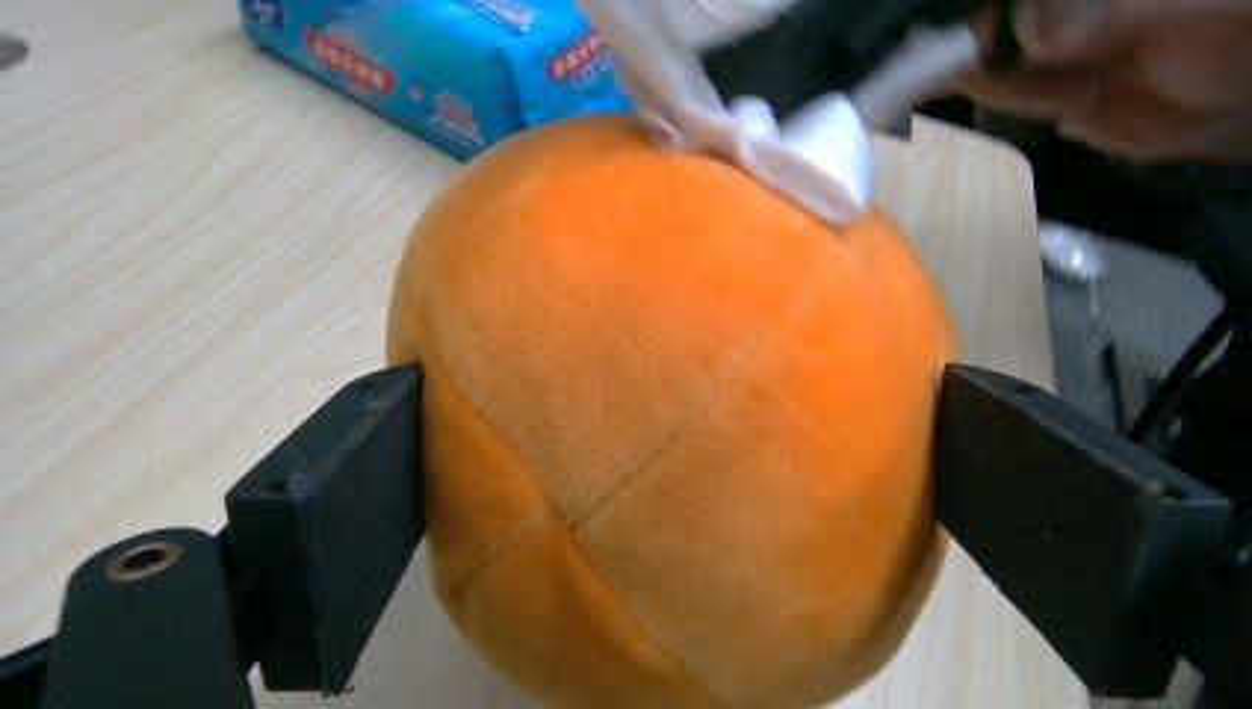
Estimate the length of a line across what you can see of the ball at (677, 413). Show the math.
Physical span: about 7.0 cm
Endpoints: (423, 413), (931, 413)
Span in pixels = 931 - 423 = 508 px
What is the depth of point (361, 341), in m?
0.224
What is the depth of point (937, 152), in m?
0.370
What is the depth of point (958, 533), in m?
0.090
